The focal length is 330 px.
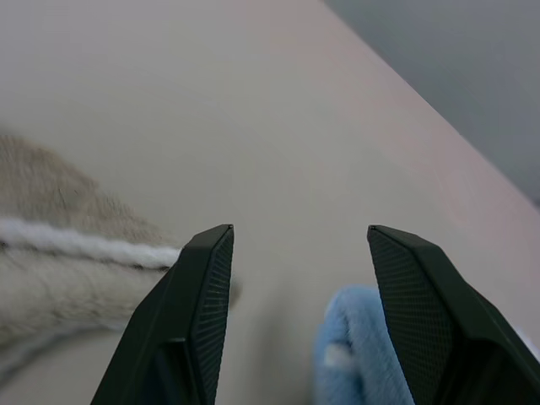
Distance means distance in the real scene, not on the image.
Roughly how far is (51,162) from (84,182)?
0.050ft

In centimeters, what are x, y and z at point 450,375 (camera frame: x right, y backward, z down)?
(3.5, -6.1, 3.2)

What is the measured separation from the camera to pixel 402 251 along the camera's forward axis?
0.077 m

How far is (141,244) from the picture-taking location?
0.431 feet

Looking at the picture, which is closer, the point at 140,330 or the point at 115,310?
the point at 140,330

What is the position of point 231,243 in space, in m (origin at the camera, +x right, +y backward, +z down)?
(-0.010, -0.095, 0.012)

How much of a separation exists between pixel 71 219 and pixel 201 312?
0.291 ft

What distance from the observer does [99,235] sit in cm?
12.5

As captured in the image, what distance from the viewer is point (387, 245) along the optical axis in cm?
8.8

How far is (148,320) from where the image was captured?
0.063 meters

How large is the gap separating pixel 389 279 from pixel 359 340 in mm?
38

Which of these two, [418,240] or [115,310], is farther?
[115,310]

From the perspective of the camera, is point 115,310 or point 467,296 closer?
point 467,296

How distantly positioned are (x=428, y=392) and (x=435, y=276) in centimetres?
2.4

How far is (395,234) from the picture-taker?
0.088 meters

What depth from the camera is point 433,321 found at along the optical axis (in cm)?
6.5

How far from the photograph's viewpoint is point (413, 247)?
0.247 feet

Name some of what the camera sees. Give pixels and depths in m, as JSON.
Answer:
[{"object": "light-blue cloth", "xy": [359, 353], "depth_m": 0.111}]
